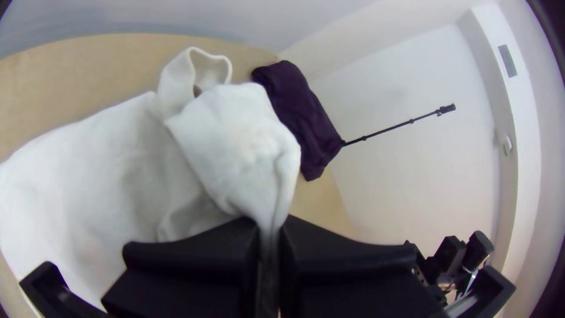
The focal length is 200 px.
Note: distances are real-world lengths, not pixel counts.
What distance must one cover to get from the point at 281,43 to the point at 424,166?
1403mm

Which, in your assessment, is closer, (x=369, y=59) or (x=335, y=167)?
(x=369, y=59)

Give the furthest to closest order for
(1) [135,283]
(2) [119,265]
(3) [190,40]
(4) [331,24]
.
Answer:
1. (4) [331,24]
2. (3) [190,40]
3. (2) [119,265]
4. (1) [135,283]

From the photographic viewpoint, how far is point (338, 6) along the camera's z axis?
53.7 cm

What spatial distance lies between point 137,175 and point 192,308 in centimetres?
17.1

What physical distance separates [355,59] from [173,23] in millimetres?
1413

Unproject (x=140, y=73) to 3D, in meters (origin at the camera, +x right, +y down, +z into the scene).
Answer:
(-0.166, -0.116, 0.206)

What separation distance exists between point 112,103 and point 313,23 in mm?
744

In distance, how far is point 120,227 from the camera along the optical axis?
143 mm

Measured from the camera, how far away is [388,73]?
129.1cm

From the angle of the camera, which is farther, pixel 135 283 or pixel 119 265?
pixel 119 265

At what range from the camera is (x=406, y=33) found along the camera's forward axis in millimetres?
965

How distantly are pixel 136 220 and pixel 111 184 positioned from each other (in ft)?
0.137

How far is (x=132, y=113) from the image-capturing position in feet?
0.571

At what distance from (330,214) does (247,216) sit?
0.445 meters

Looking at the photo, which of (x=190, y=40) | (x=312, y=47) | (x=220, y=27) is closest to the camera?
(x=190, y=40)

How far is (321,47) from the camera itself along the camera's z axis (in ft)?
2.986

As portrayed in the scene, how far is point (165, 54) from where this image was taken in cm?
24.4

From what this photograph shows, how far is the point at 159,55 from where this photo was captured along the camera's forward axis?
0.234 metres

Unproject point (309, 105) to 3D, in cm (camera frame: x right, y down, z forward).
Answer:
(9.0, -12.6, 42.3)

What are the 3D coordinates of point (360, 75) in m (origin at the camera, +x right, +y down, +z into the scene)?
(0.744, -0.709, 1.409)

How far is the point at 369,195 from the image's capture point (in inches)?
61.86
